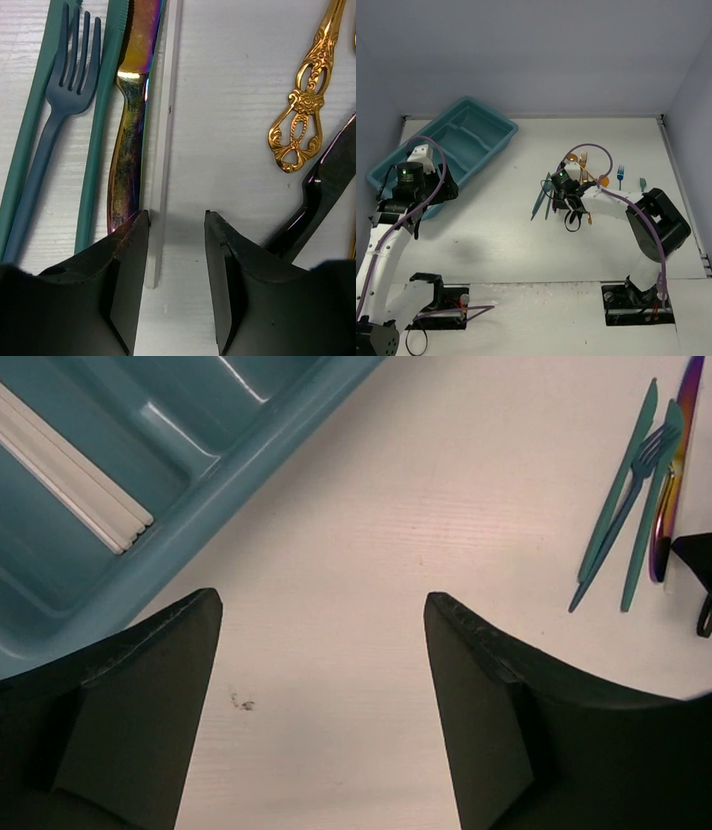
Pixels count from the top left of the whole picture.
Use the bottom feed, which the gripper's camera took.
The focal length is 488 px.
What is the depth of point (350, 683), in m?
0.342
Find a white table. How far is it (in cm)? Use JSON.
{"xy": [357, 525], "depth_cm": 34.4}
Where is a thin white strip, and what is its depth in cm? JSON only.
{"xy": [52, 457], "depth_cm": 28.5}
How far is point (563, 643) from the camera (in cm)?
38.5
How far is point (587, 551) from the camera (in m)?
0.390
